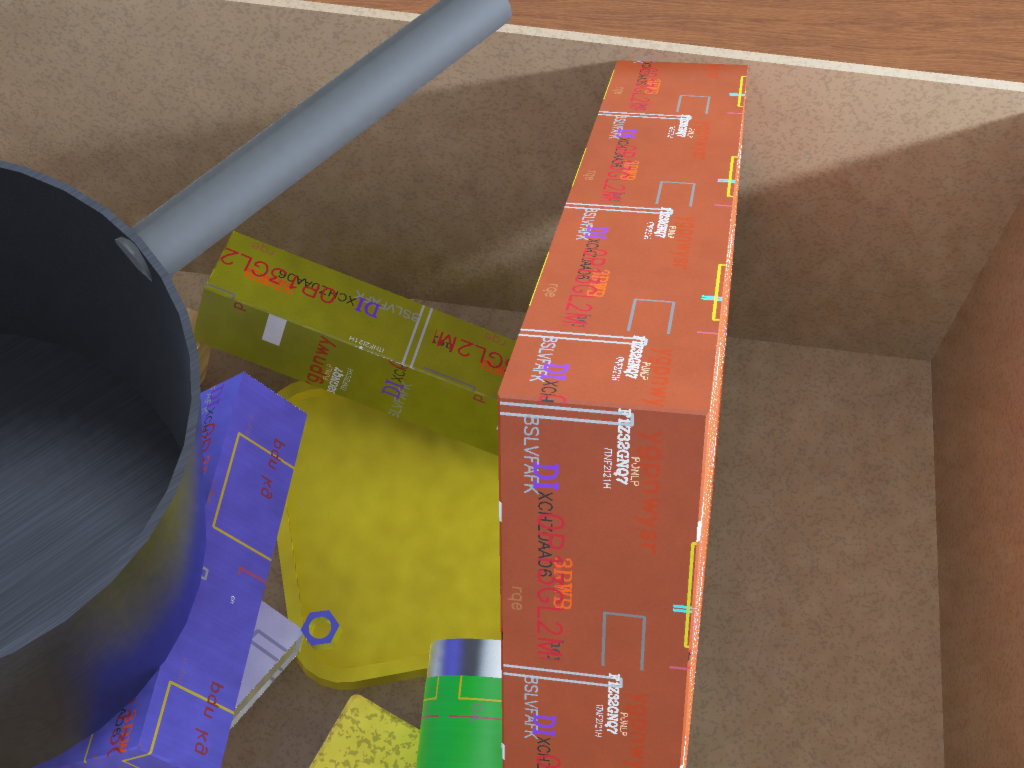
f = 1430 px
Now determine: the box near (x=620, y=429) or the nut near (x=314, y=622), which is farther from the camera?
the nut
I need to know if the point at (x=405, y=521) is closer than 100 cm to the camera.
yes
Which is closest to the camera between the point at (x=918, y=128) and the point at (x=359, y=96)?
the point at (x=359, y=96)
distance from camera to the point at (x=382, y=565), in centimetres?
about 72.3 cm
Say the depth of the point at (x=239, y=682). Answer in centimetres.
about 56.6 cm
